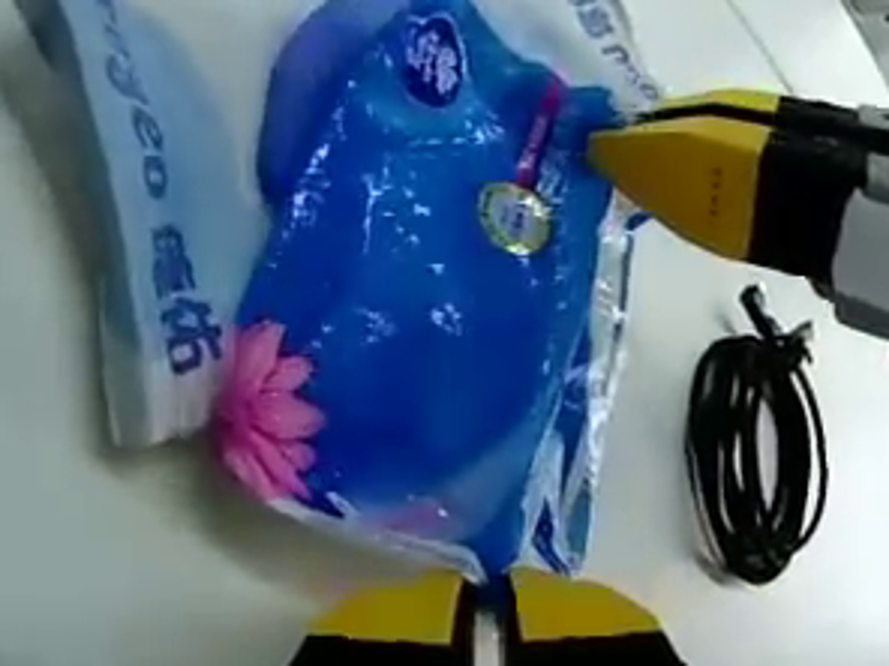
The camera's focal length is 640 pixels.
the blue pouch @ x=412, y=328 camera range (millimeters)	124
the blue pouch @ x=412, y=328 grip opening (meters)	0.071
